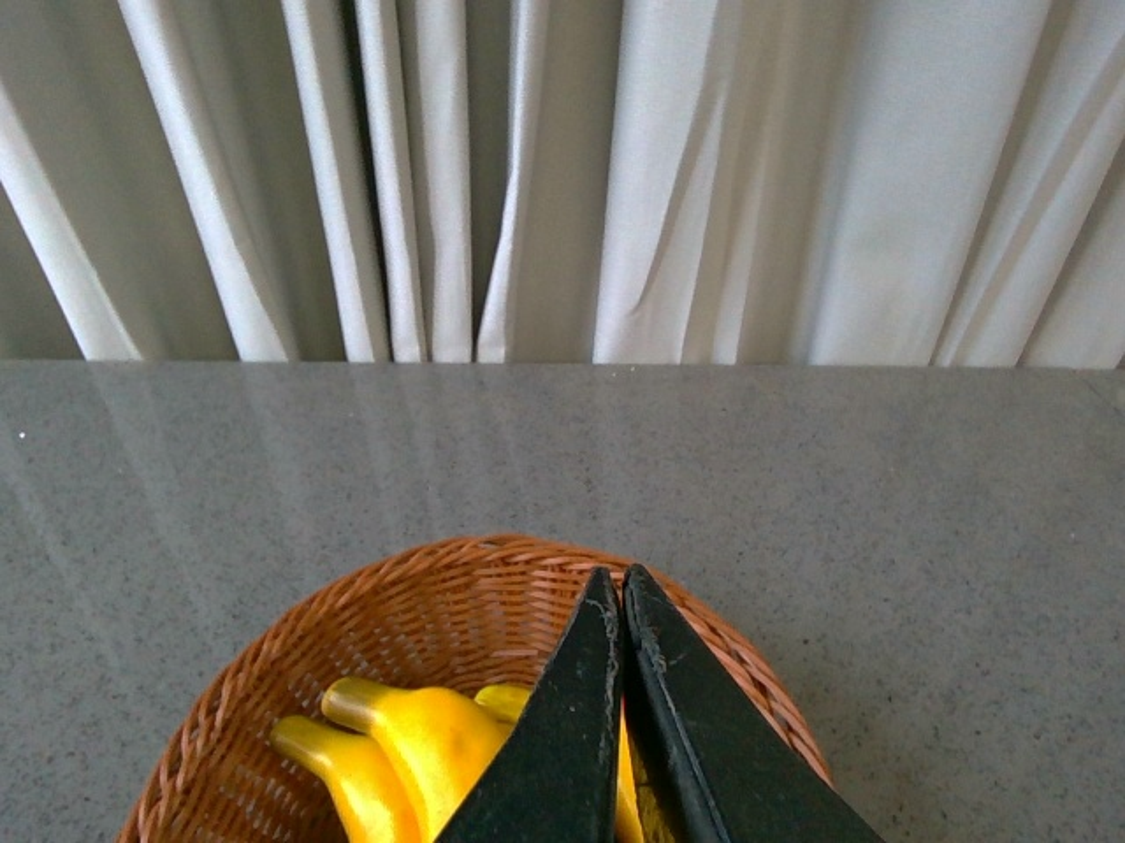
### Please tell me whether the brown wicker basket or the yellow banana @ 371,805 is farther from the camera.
brown wicker basket

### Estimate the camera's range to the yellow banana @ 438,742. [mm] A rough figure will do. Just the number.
239

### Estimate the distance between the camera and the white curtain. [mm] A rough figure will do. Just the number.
482

